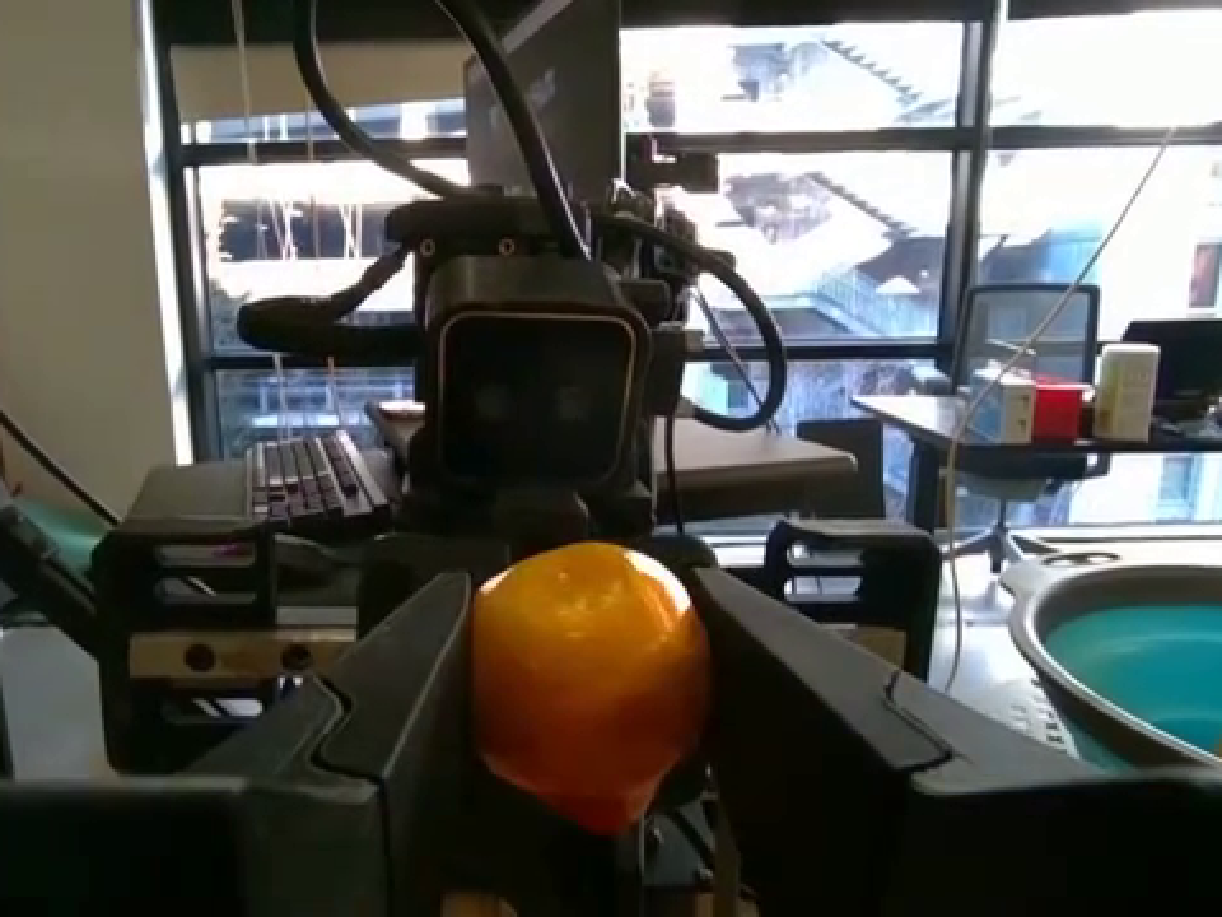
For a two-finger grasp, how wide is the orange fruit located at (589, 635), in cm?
Best guess: 2.5 cm.

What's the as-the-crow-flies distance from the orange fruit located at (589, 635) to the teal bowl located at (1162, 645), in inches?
Roughly 13.7 in.

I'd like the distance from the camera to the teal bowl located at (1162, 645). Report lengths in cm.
That's 32.3 cm.

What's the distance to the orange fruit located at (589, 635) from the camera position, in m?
Around 0.085 m.

